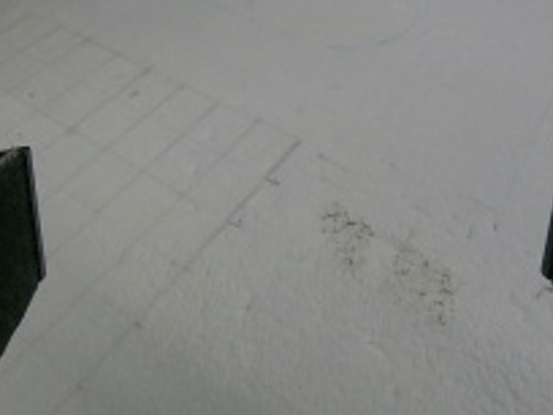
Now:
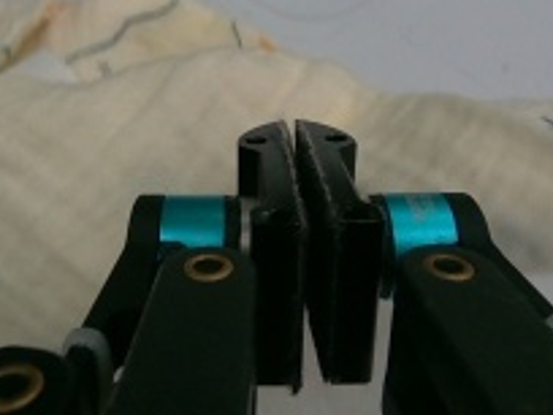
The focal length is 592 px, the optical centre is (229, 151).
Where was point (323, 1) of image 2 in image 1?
out of view
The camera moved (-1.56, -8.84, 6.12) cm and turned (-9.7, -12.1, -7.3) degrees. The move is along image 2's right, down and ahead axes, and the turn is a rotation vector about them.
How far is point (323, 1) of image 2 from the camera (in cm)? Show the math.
Match in image 1: out of view, so can't triangulate
Depth ≈ 24.2 cm
